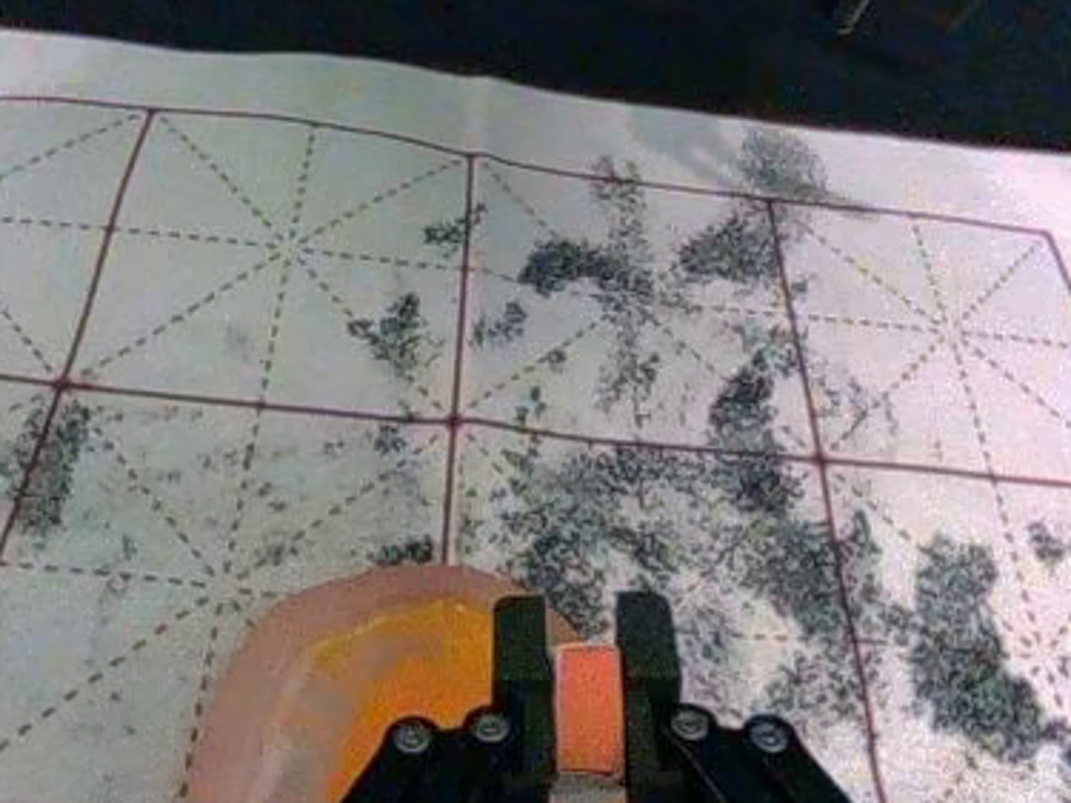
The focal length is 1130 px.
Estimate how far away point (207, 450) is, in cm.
27.4
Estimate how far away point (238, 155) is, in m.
0.340
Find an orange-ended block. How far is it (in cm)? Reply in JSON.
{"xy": [586, 670], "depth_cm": 15.5}
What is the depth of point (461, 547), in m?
0.268
